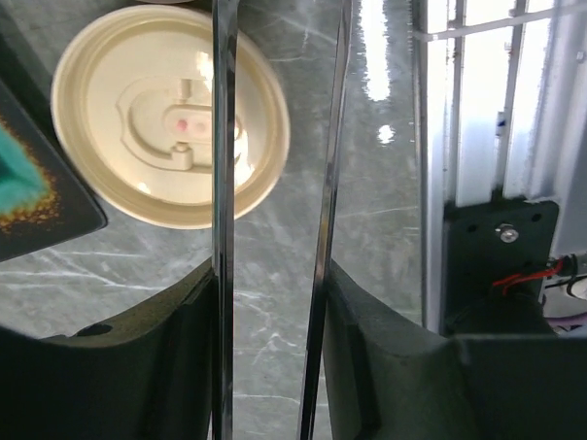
**How far is pixel (205, 276) from pixel (562, 186) (centimeters)?**
23.1

**Can you tell how far pixel (380, 293) is from the camera (centimeters)?**
28.9

**Is pixel (184, 422) nearer than 20 centimetres to the camera or not? True or false?**
true

**Between pixel (405, 306) and pixel (205, 276), which is nearer the lens?**
pixel (205, 276)

